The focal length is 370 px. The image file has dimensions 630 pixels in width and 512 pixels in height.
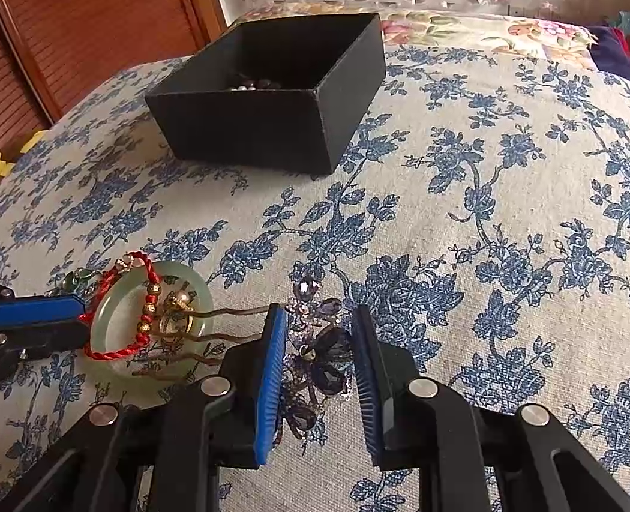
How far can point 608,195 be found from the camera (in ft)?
0.527

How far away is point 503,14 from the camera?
148.5 centimetres

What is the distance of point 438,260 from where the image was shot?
0.532ft

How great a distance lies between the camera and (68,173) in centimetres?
28.8

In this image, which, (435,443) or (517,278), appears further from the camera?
(517,278)

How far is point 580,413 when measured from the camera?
106 millimetres

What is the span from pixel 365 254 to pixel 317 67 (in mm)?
184

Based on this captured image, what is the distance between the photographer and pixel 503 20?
37.81 inches

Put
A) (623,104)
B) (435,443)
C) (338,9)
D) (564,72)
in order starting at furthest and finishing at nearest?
(338,9) → (564,72) → (623,104) → (435,443)

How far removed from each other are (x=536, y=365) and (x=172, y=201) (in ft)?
0.727

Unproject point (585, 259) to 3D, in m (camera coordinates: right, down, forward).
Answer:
(0.130, 0.005, 0.144)

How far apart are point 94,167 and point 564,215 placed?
35.4cm

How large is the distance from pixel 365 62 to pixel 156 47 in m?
1.164

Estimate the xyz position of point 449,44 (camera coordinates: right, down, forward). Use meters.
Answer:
(0.398, -0.612, 0.904)

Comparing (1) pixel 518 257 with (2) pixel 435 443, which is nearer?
(2) pixel 435 443

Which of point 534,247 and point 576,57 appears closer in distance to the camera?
point 534,247

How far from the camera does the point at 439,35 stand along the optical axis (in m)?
0.950

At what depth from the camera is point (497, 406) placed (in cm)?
11.9

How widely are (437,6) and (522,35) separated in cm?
98.0

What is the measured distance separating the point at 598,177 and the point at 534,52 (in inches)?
38.04

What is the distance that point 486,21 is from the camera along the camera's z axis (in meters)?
0.971

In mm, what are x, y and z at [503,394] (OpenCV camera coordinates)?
(71, 54, 121)

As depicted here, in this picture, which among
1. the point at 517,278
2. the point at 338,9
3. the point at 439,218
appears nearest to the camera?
the point at 517,278
